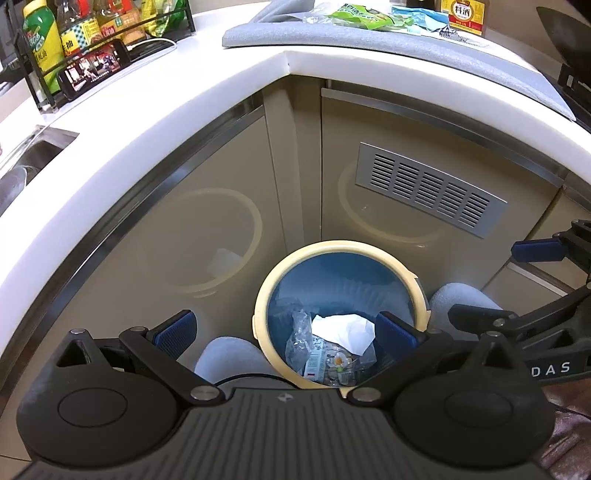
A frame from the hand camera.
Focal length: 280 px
Looking through the camera, the white tissue at (343, 333) is about 61 cm away.
In camera coordinates, the small printed packet at (313, 363) has a depth of 56 cm.
Straight-line distance, the small printed packet at (313, 363) to the bin at (341, 309): 14 cm.
Of the bin at (341, 309) and the spot at (283, 42), the more distant from the viewpoint is the bin at (341, 309).
Looking through the camera, the spot at (504, 233) is about 32 cm away.
Measured from the camera, the farther of the spot at (420, 370) and the spot at (314, 317) is the spot at (314, 317).
From where the picture was taken, the spot at (255, 48) is about 31 cm away.
In this image, the depth of the spot at (88, 168) is roughly 17 cm.
